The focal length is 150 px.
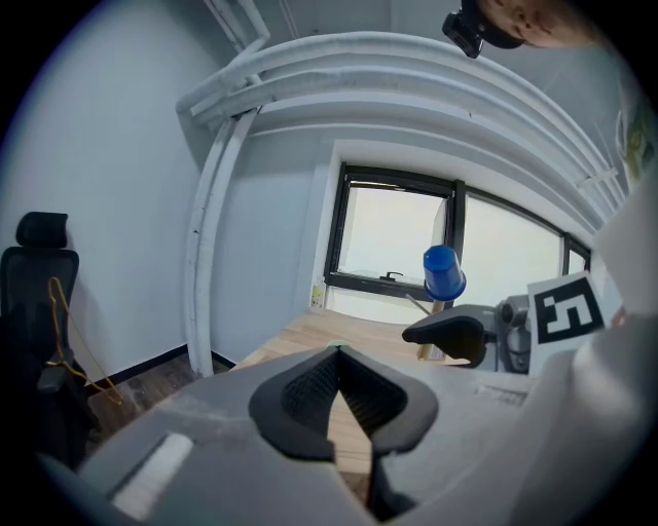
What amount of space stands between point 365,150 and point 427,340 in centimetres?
111.4

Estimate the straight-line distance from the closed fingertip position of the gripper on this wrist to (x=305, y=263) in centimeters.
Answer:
75.6

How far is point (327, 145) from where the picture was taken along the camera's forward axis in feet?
2.684

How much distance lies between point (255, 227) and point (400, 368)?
3.473 feet

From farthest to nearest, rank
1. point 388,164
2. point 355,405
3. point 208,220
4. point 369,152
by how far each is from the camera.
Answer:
point 388,164 > point 369,152 > point 208,220 > point 355,405

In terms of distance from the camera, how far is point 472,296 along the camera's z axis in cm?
95.4

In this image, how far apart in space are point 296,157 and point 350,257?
2.595ft

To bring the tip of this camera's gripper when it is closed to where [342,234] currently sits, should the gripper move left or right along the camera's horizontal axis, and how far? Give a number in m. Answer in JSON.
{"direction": "right", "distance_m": 0.067}

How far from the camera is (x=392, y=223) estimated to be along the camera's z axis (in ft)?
3.577

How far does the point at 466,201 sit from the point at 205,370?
2356mm

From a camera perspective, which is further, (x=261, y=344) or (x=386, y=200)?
(x=386, y=200)

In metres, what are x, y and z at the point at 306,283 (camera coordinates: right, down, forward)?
(-0.143, 0.092, 0.846)

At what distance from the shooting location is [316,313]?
2.536ft

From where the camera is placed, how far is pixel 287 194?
882mm

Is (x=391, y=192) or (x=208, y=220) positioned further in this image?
(x=391, y=192)

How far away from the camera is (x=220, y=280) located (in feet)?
3.287

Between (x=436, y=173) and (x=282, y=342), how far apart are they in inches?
54.76

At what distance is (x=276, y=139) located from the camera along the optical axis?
2.948ft

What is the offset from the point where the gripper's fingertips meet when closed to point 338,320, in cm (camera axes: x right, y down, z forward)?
(2.2, 21.1, 63.1)

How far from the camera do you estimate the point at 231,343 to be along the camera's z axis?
1.002 m

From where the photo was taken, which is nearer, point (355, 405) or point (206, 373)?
point (355, 405)

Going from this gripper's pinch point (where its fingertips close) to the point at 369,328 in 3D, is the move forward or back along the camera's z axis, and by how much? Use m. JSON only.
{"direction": "forward", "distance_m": 0.567}

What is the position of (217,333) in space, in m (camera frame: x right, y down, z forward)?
(-0.936, 0.544, 1.031)

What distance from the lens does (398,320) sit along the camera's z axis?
1.077 m

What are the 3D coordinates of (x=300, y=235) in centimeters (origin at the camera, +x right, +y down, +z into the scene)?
(-18.4, -17.7, 86.7)

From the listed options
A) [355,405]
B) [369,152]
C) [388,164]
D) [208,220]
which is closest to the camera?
[355,405]

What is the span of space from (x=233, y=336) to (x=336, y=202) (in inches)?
49.47
